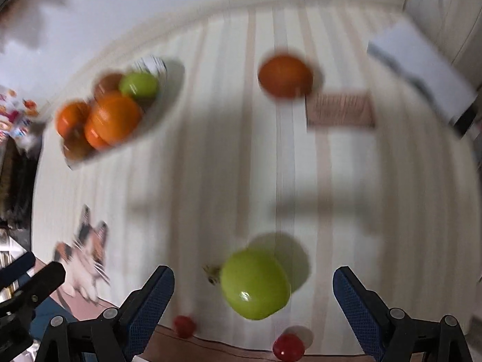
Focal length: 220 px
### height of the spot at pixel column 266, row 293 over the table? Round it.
4cm

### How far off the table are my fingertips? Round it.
7cm

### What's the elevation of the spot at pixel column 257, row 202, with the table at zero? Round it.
0cm

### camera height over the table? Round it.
20cm

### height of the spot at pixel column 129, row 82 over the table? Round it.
5cm

